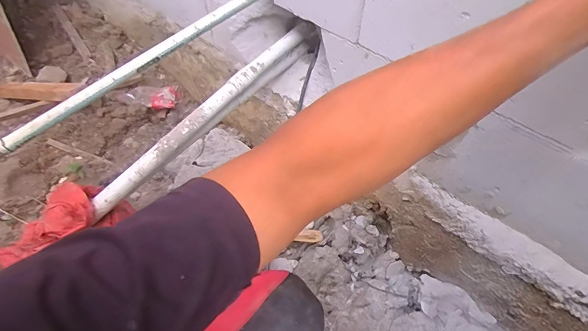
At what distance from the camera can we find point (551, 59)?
22.6cm

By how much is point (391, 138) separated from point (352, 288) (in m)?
0.58

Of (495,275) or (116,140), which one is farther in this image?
(116,140)

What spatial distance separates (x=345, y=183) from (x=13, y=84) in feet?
4.55

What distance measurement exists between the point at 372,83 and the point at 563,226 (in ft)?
1.50

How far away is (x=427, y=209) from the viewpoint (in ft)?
2.17

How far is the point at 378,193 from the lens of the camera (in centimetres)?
74.3

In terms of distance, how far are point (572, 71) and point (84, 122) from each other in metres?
1.16

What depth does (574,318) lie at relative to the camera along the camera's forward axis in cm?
56.4

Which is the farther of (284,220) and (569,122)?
(569,122)

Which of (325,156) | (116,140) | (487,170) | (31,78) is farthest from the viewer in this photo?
(31,78)

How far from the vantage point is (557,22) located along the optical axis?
213mm

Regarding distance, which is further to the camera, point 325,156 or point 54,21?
point 54,21

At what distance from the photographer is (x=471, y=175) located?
577 mm

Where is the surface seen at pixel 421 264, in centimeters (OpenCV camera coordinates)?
(28.2, 21.9, 77.4)

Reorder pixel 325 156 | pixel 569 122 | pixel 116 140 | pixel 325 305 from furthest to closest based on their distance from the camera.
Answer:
pixel 116 140, pixel 325 305, pixel 569 122, pixel 325 156

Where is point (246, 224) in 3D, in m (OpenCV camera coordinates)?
(-0.030, 0.038, 0.226)

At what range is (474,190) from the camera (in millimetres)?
590

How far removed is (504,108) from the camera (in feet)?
1.53

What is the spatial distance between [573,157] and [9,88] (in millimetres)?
1540

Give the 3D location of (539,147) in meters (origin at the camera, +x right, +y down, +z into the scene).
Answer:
(0.331, -0.025, 0.473)

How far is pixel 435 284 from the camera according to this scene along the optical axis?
0.73 metres

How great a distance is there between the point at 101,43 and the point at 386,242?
119.8cm
